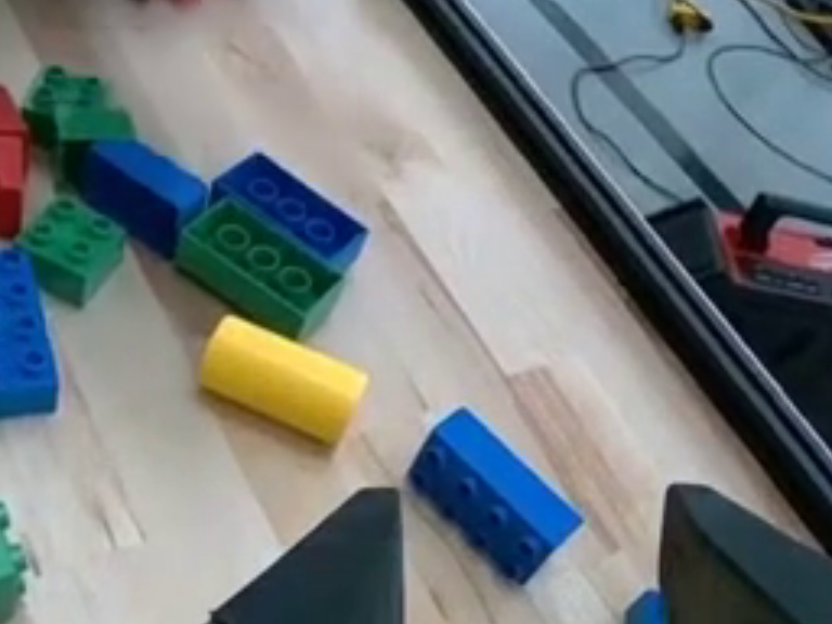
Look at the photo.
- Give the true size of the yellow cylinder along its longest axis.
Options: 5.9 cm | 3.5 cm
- 5.9 cm
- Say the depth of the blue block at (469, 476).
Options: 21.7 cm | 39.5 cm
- 39.5 cm
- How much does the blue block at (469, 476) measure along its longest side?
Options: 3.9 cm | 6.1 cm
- 6.1 cm
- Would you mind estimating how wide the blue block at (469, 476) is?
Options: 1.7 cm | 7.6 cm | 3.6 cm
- 3.6 cm
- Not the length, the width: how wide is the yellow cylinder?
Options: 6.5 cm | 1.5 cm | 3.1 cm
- 3.1 cm
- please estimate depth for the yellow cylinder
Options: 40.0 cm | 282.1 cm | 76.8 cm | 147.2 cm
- 40.0 cm
